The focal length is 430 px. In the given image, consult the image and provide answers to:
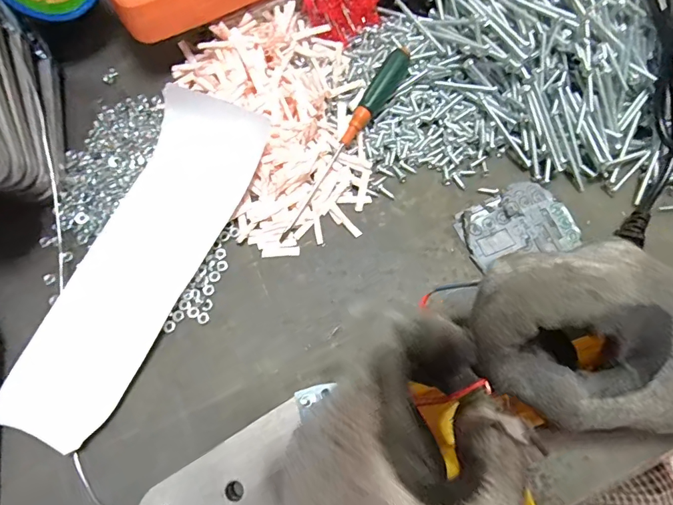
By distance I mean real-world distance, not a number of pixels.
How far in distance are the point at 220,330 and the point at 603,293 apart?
0.20 metres

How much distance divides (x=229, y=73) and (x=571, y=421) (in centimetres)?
27.1

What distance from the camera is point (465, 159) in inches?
11.86

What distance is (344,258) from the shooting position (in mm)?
278

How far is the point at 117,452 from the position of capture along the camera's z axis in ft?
0.77

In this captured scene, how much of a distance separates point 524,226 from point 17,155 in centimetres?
30.9

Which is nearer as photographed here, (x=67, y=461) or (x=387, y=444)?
(x=387, y=444)

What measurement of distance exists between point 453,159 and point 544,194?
0.07 m

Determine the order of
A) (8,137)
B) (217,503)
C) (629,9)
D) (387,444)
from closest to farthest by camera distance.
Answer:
(387,444) → (217,503) → (8,137) → (629,9)

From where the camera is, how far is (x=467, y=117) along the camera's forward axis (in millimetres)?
306

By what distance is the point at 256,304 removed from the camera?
0.872 ft

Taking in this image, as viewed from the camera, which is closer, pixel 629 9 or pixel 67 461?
pixel 67 461

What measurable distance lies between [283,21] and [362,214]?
0.15 meters

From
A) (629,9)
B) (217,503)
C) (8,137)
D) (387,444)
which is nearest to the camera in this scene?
(387,444)

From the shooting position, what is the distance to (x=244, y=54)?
28.4 cm

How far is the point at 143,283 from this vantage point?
0.26 m

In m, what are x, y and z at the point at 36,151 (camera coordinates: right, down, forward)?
(-0.184, -0.062, 0.266)

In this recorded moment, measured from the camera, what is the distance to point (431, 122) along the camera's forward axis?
1.014 ft

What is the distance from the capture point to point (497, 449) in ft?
0.49

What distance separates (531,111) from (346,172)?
130 mm

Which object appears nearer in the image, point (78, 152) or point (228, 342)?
point (228, 342)

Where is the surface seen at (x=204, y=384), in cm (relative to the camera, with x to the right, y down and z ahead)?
(-7.6, 7.6, 24.9)

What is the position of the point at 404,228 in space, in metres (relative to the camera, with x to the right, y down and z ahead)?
(0.045, -0.016, 0.287)
